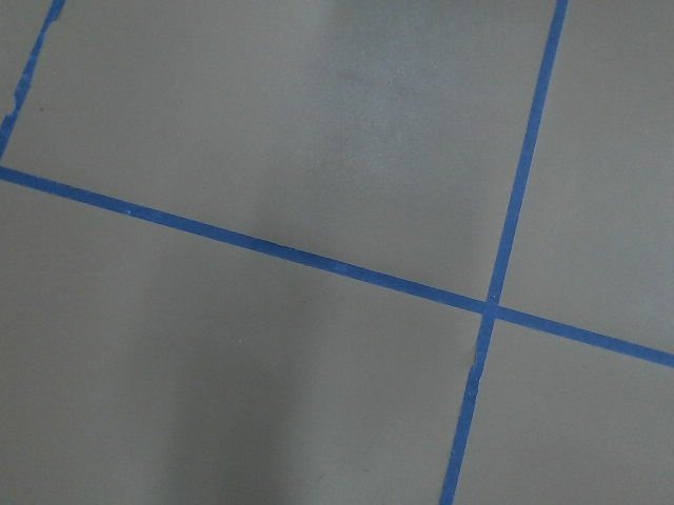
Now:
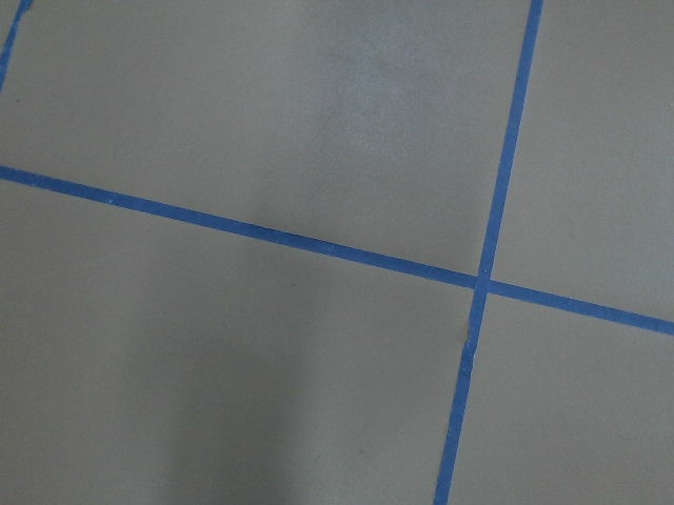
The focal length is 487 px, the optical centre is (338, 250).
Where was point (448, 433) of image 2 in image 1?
[450, 457]
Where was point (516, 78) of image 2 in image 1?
[531, 108]
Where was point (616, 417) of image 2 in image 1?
[618, 447]
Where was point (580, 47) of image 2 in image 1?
[595, 80]
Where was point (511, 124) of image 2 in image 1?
[524, 153]
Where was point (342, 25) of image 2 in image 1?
[363, 49]
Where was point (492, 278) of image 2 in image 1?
[500, 304]
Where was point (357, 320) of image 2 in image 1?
[365, 340]
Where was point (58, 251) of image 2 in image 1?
[74, 259]
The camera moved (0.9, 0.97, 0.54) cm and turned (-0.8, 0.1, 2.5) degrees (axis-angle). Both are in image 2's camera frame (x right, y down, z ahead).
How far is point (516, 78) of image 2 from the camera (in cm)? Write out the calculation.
In image 1: (531, 108)
Lens distortion: small
Corrected for the turn = (531, 108) rotated by (0.8, -0.1, -2.5) degrees = (524, 92)
Parallax in y = 92 - 78 = 14 px
Pixels from centre = 92 - 250 = -158 px
Depth = (focal length × move down - pixels from centre × move ahead) / parallax = (487 × 0.97 - (-158) × 0.54) / 14 = (472.39 - (-85.32)) / 14 = 557.71 / 14 = 39.8 cm
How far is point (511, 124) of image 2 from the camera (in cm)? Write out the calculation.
In image 1: (524, 153)
Lens distortion: small
Corrected for the turn = (524, 153) rotated by (0.8, -0.1, -2.5) degrees = (519, 138)
Parallax in y = 138 - 124 = 14 px
Pixels from centre = 138 - 250 = -112 px
Depth = (focal length × move down - pixels from centre × move ahead) / parallax = (487 × 0.97 - (-112) × 0.54) / 14 = (472.39 - (-60.48)) / 14 = 532.87 / 14 = 38.1 cm
